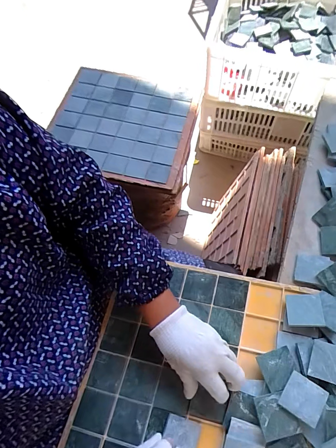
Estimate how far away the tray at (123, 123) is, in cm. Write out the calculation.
Endpoints: (53, 116), (190, 148)
Physical size ≈ 33.9 cm
Size in pixels = √((190 − 53)² + (148 − 116)²) = 141 px
Focal length ≈ 280 px
Depth = focal length × physical size / size in pixels = 280 × 33.9 / 141 = 67.3 cm
